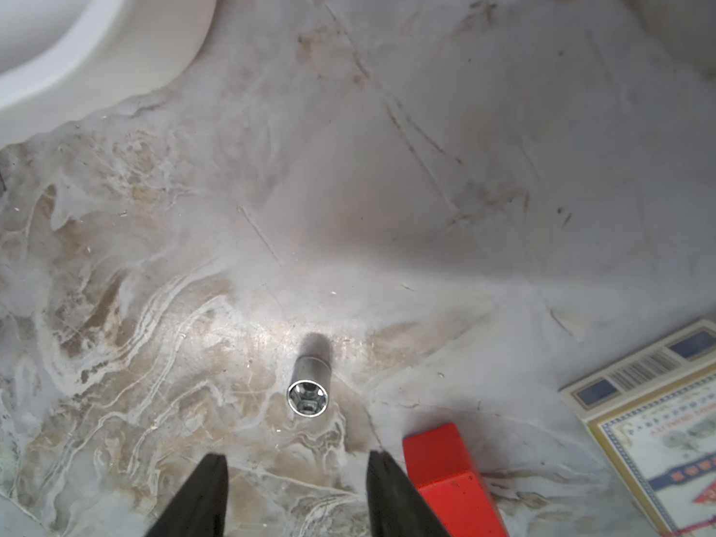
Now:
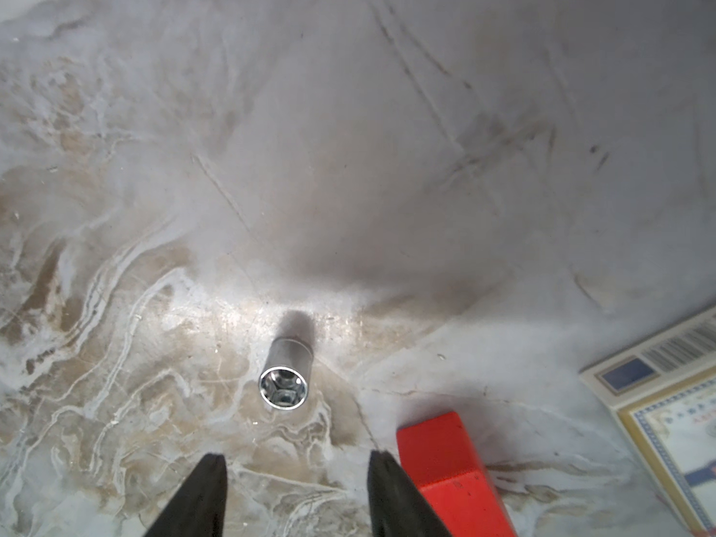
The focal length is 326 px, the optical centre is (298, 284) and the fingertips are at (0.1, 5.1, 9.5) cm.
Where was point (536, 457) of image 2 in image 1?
[525, 465]
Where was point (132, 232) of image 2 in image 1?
[184, 266]
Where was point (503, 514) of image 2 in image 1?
[496, 515]
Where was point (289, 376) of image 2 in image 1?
[311, 389]
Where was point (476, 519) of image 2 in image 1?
[470, 516]
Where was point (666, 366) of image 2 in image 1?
[626, 385]
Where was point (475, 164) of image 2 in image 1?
[466, 219]
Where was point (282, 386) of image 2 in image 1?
[305, 397]
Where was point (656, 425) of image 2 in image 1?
[621, 436]
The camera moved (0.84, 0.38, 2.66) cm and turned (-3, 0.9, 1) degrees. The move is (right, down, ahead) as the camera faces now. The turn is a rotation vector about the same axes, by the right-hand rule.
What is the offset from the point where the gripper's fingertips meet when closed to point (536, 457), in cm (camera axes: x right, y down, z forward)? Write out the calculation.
Same point in image 1: (525, 465)
Lens distortion: small
Without the rotation = (525, 465) rotated by (3, -0.9, -1) degrees = (514, 438)
Shift in x = 514 - 536 = -22 px
Pixels from centre = 514 - 298 = 216 px
Depth = (focal length * move right - pixels from centre * move ahead) / shift = (326 * 0.84 - 216 * 2.66) / (-22) = (273.84 - 574.56) / (-22) = -300.72 / (-22) = 13.7 cm
Right of the camera: about 10.0 cm
Down from the camera: about 6.8 cm
From the fingertips = (right, down, depth) - fingertips = (10.0, 6.8, 13.7) - (0.1, 5.1, 9.5) = (9.9, 1.7, 4.2) cm
Would closing now pinch that exact spot? no
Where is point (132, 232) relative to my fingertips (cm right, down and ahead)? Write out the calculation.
Same point in image 1: (184, 266)
Lens distortion: small
Without the rotation = (184, 266) rotated by (3, -0.9, -1) degrees = (177, 251)
Shift in x = 177 - 132 = 45 px
Pixels from centre = 177 - 298 = -121 px
Depth = (focal length * move right - pixels from centre * move ahead) / shift = (326 * 0.84 - (-121) * 2.66) / 45 = (273.84 - (-321.86)) / 45 = 595.7 / 45 = 13.2 cm
Right of the camera = (x - centre x) * depth / focal length = (132 - 298) * 13.2 / 326 = -6.7 cm
Down from the camera = (y - centre y) * depth / focal length = (232 - 284) * 13.2 / 326 = -2.1 cm
From the fingertips = (right, down, depth) - fingertips = (-6.7, -2.1, 13.2) - (0.1, 5.1, 9.5) = (-6.8, -7.2, 3.7) cm
Would closing now pinch that exact spot? no
